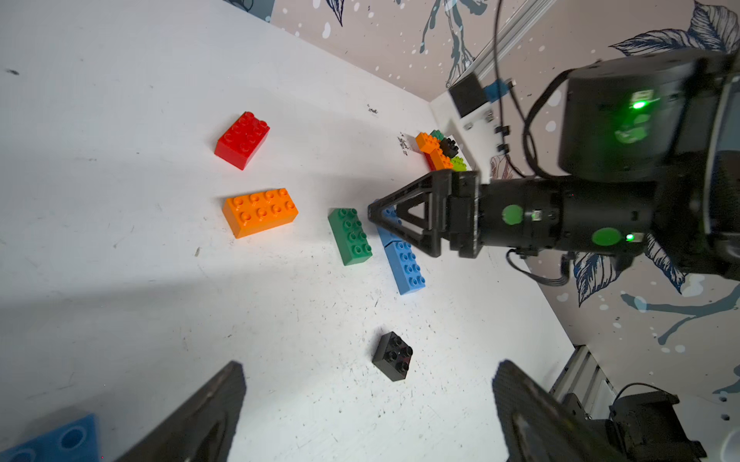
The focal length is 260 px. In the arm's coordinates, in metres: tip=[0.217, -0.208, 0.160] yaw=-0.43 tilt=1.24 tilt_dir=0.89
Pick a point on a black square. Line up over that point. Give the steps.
Black square: at (392, 356)
Going straight down, the gripper lands at: (249, 412)
Offset right in the picture ~ 0.119 m
Offset up in the picture ~ 0.048 m
Picture right, in the arm's axes = (cos(yaw), sin(yaw)) = (cos(-0.43), sin(-0.43)) = (0.909, -0.417)
Picture up, in the arm's axes = (-sin(yaw), cos(yaw)) = (0.417, 0.909)
Move = offset right * picture right + offset up * picture up = 0.119 * (0.909, -0.417) + 0.048 * (0.417, 0.909) = (0.128, -0.006) m
New position = tip + move = (0.217, -0.208) + (0.128, -0.006) = (0.345, -0.214) m
Length of the move = sqrt(0.128**2 + (-0.006)**2) = 0.128 m
Lined up before moving (within 0.02 m)? 0.128 >= 0.02, so no
